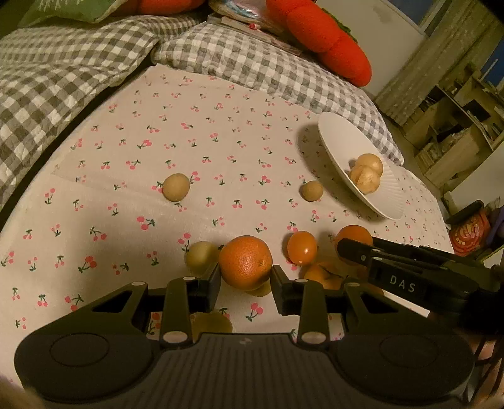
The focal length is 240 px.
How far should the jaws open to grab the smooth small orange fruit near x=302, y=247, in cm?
3.3 cm
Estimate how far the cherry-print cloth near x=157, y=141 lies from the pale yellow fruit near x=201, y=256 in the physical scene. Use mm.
162 mm
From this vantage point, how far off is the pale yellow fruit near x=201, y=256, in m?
0.190 m
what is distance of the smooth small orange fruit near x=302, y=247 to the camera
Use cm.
22.7 cm
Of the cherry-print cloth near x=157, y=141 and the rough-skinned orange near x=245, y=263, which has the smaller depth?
the rough-skinned orange
